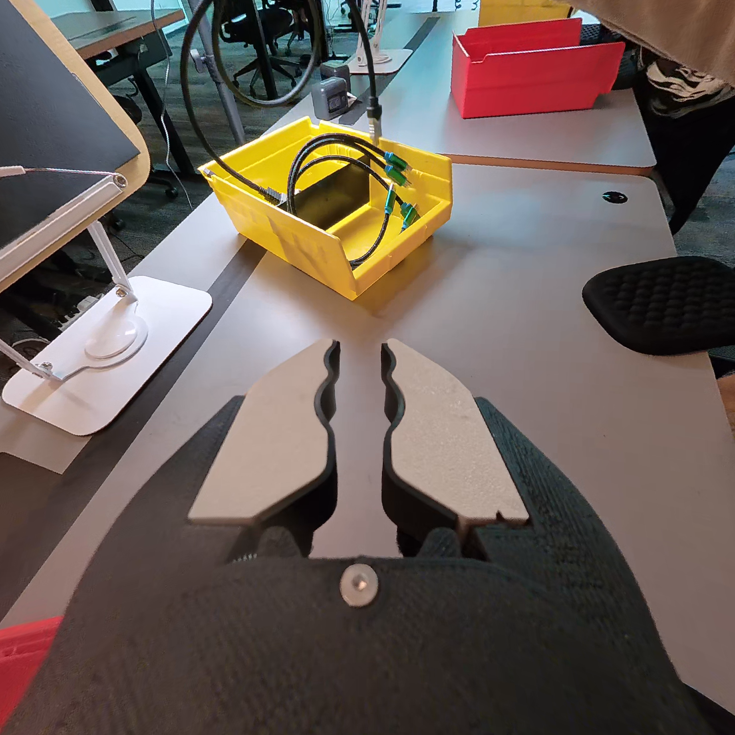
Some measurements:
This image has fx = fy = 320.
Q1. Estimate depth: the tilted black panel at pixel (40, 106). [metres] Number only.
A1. 0.274

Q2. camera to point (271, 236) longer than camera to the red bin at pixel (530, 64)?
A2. no

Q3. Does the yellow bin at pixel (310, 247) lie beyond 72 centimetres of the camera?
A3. no

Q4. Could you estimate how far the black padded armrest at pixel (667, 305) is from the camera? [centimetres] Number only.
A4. 36.7

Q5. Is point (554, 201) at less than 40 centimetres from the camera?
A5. no

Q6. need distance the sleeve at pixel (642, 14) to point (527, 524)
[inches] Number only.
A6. 16.7

